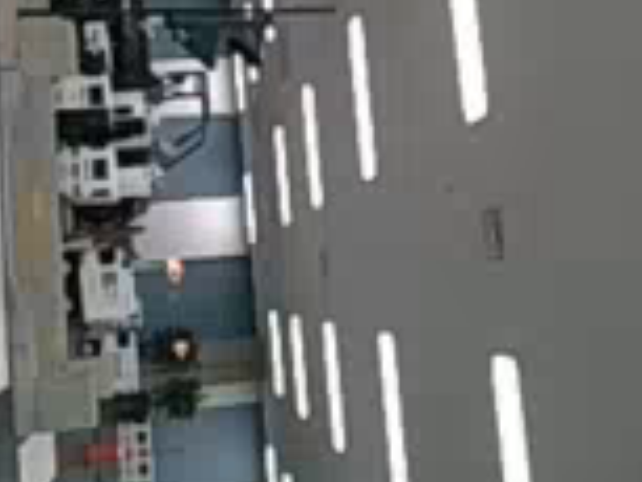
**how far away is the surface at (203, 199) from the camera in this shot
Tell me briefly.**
Relative to the camera, the surface at (203, 199) sits at a depth of 1213.2 centimeters.

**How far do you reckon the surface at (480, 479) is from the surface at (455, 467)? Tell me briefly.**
A string stretched from the surface at (480, 479) to the surface at (455, 467) would measure 46.1 centimeters.

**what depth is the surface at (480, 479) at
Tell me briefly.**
The range from the camera to the surface at (480, 479) is 505.7 centimeters.

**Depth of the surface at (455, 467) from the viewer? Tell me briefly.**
The surface at (455, 467) lies at roughly 551.1 centimeters from the camera.

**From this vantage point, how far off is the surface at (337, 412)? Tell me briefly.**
The surface at (337, 412) sits 886.4 centimeters from the camera.

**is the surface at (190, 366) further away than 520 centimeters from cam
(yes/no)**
Yes

